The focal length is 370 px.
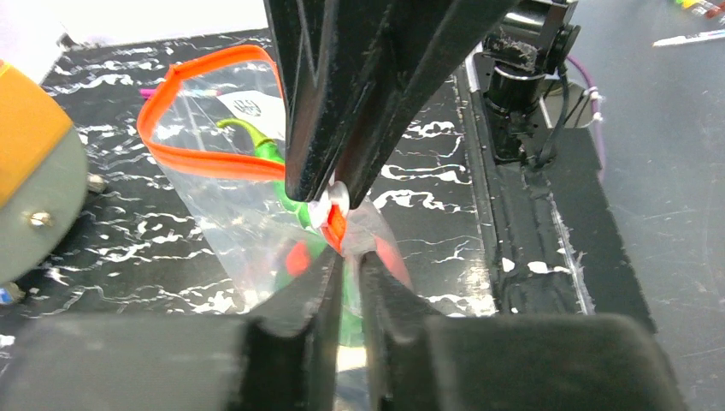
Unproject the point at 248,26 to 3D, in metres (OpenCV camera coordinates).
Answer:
(-0.191, -0.322, 0.651)

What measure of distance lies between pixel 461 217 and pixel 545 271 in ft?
0.32

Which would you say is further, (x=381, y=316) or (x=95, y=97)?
(x=95, y=97)

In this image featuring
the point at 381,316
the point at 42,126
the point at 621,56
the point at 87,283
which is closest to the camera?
the point at 381,316

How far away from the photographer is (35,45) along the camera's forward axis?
2.157ft

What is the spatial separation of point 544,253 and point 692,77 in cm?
32.9

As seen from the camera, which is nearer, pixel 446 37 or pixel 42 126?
pixel 446 37

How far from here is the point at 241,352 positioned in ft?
0.12

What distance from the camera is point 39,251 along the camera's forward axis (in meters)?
0.40

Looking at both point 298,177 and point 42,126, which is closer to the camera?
point 298,177

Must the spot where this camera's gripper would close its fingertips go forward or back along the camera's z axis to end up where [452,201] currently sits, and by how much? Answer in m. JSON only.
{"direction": "forward", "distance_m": 0.260}

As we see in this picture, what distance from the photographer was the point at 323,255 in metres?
0.13

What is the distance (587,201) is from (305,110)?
38.7 cm

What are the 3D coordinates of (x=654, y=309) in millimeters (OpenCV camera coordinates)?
(265, 89, 324)

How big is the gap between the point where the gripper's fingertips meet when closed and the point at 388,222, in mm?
260

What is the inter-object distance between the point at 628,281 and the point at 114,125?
2.241 feet

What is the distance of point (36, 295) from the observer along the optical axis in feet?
1.35

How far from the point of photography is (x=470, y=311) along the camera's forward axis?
34.5 centimetres

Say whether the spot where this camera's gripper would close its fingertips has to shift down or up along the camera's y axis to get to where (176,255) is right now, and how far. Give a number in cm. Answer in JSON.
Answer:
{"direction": "down", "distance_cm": 3.4}

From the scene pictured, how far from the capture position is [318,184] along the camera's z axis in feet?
0.36

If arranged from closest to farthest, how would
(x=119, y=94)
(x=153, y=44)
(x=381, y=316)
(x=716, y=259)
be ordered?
1. (x=381, y=316)
2. (x=716, y=259)
3. (x=119, y=94)
4. (x=153, y=44)

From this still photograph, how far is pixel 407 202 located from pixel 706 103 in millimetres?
381

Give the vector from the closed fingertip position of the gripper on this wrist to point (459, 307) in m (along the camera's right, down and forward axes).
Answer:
(0.100, 0.074, 0.198)

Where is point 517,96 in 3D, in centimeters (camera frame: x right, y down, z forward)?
(19.1, -13.3, 43.4)

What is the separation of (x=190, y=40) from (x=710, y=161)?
0.77m

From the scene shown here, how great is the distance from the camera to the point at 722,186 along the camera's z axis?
379 mm

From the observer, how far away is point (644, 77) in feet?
1.54
